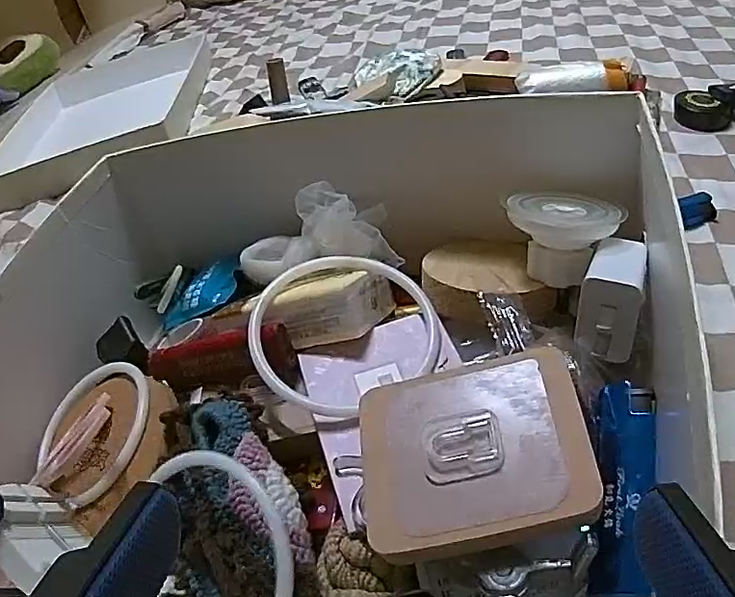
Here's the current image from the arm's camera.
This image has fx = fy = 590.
Query: So how far is the surface at [294, 231] from the surface at [29, 357]? No need to be exact. Spell it out.
Result: Seventeen centimetres
Query: In this picture, how far from the camera is the surface at [118, 435]? No need to be exact. Spell it out.
Result: Twenty-six centimetres
Query: Camera distance of the surface at [1, 468]? No need to be exact. Spell it out.
Result: Twenty-six centimetres
Query: What's the depth of the surface at [523, 569] in this frame? No need to be exact. Spell it out.
Result: Seventeen centimetres
